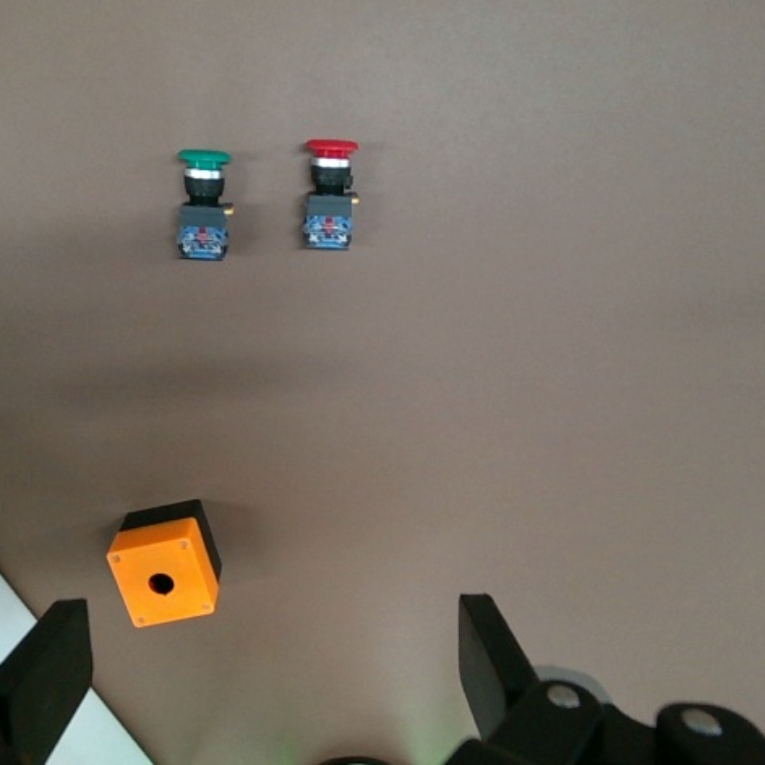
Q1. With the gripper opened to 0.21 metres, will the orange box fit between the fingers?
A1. Yes

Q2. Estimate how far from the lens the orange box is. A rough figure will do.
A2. That's 0.52 metres.

